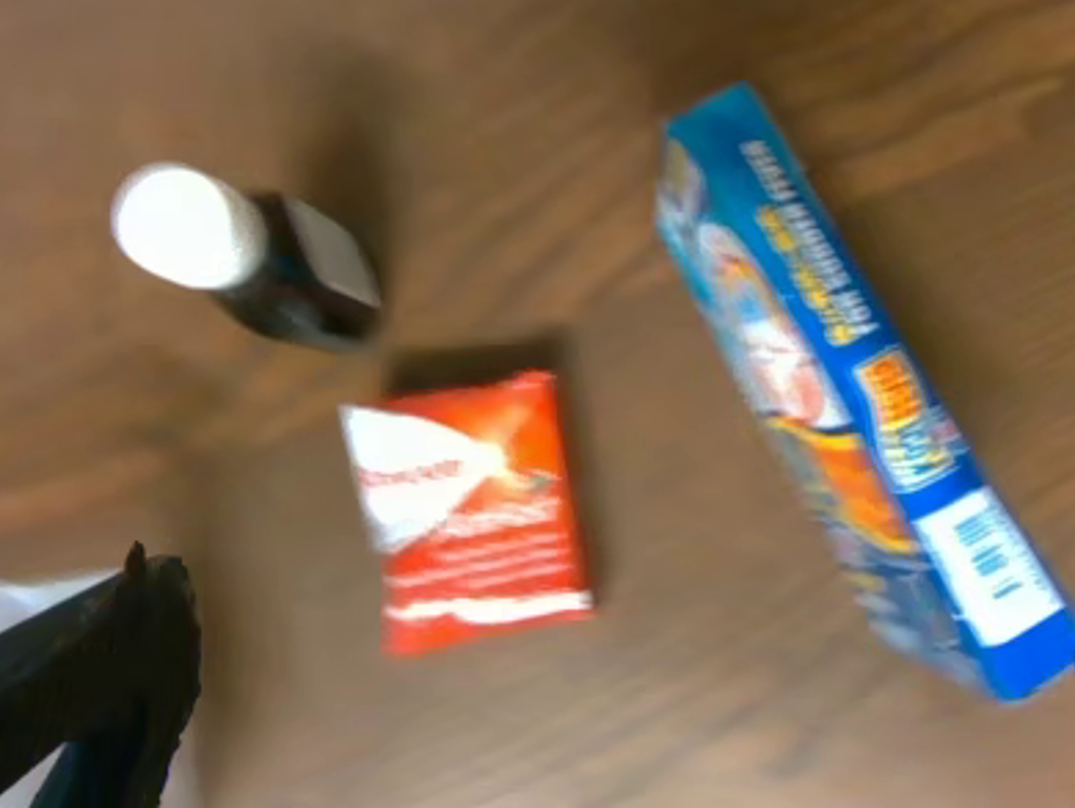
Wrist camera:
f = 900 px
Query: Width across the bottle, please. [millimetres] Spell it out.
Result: Forty millimetres
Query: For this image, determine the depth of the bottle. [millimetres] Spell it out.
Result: Two hundred fifty-two millimetres
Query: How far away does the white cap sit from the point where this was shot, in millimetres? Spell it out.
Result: Two hundred forty-one millimetres
